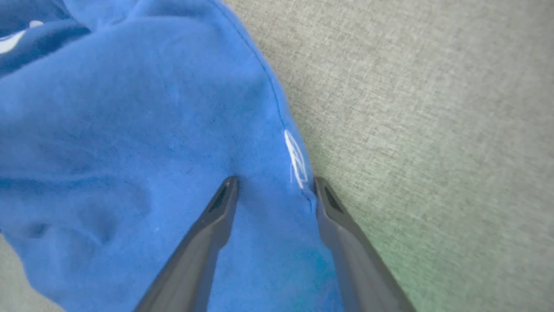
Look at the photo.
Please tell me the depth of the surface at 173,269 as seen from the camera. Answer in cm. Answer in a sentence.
The surface at 173,269 has a depth from the camera of 6.2 centimeters.
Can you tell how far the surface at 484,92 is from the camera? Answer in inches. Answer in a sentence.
The camera sees the surface at 484,92 at a depth of 3.4 inches.
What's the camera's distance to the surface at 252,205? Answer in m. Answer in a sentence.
The surface at 252,205 appears at a camera distance of 0.098 meters.
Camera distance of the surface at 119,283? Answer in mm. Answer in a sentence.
From the viewpoint of this photo, the surface at 119,283 is 106 millimeters away.
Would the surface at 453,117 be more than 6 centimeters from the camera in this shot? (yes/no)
yes
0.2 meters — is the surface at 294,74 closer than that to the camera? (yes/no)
yes
